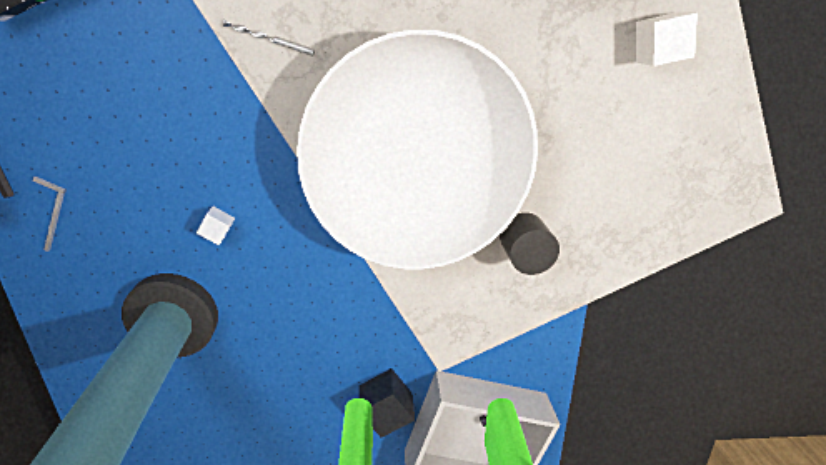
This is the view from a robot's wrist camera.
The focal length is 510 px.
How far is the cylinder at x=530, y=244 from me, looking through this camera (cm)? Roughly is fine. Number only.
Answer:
45
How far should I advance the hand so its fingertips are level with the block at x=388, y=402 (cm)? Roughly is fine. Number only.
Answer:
31
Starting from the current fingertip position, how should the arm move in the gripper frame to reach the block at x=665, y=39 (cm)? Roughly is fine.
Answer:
20 right / 9 up / 32 forward
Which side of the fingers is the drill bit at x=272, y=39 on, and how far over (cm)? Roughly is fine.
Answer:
11 left
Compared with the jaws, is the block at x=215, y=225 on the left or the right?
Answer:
left
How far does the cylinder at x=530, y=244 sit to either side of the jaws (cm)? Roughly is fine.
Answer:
11 right
